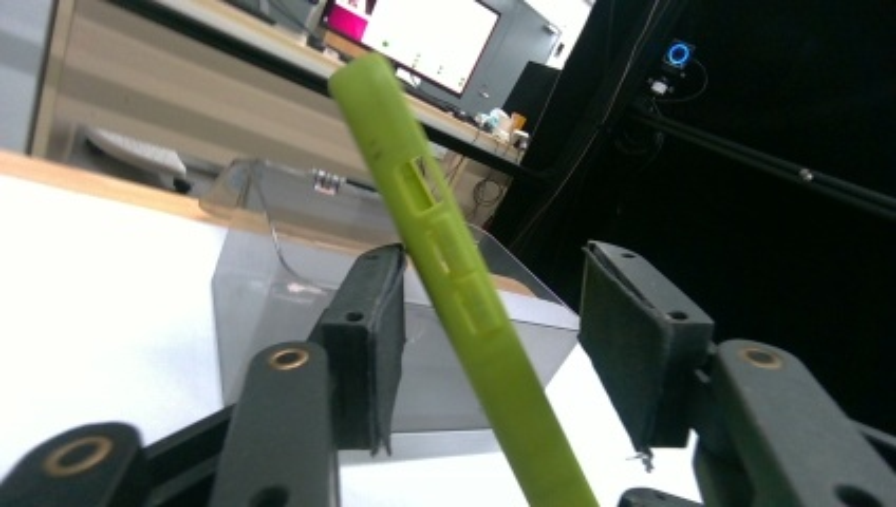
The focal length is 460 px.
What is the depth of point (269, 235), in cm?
22.8
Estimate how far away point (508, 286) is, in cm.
40.7
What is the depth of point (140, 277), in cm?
30.5
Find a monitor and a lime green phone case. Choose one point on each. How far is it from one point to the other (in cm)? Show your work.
Monitor: at (430, 34), depth ≈ 175.3 cm
Lime green phone case: at (387, 132), depth ≈ 9.7 cm
Offset in the image plane ≈ 81.2 cm
Depth offset = 175.3 - 9.7 = 165.6 cm
Straight-line distance = sqrt(offset in the image plane^2 + depth offset^2) = sqrt(81.2^2 + 165.6^2) = 184.4 cm
